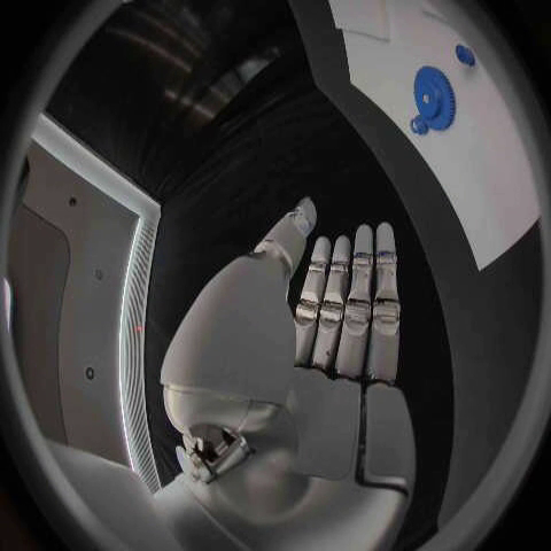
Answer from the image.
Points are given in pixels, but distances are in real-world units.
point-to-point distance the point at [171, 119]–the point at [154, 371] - 171.3 cm.
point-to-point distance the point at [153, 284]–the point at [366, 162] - 183.3 cm.
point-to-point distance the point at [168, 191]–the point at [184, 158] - 43.2 cm.
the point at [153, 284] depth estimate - 124.8 cm.
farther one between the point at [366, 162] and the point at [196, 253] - The point at [196, 253].
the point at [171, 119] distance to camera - 83.2 cm.
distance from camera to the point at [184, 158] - 112.9 cm.
